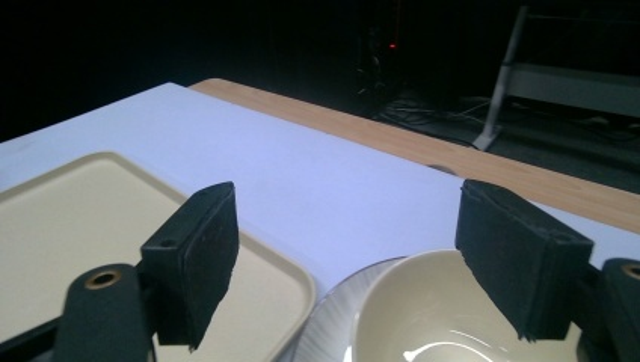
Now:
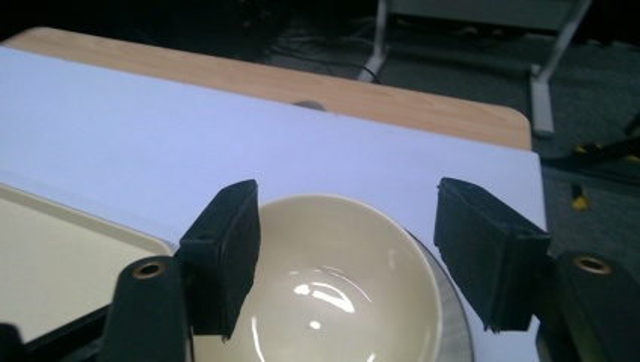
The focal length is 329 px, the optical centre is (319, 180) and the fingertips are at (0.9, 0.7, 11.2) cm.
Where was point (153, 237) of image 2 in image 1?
[296, 263]
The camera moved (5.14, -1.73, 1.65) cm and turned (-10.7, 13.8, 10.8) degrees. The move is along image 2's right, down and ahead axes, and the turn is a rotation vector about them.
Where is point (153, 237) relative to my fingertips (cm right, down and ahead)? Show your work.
In image 1: (296, 263)
Lens distortion: small
With the camera's turn undone = (296, 263) rotated by (10.7, -13.8, -10.8) degrees = (226, 212)
Parallax in x = 226 − 153 = 73 px
Pixels from centre = 226 − 319 = -93 px
Depth = (focal length × move right − pixels from centre × move ahead) / parallax = (329 × 5.14 − (-93) × 1.65) / 73 = (1691.06 − (-153.45)) / 73 = 1844.51 / 73 = 25.3 cm
Right of the camera = (x − centre x) × depth / focal length = (153 − 319) × 25.3 / 329 = -12.8 cm
Down from the camera = (y − centre y) × depth / focal length = (237 − 180) × 25.3 / 329 = 4.4 cm
From the fingertips = (right, down, depth) − fingertips = (-12.8, 4.4, 25.3) − (0.9, 0.7, 11.2) = (-13.7, 3.7, 14.1) cm
Would the fingertips close on that exact spot? no
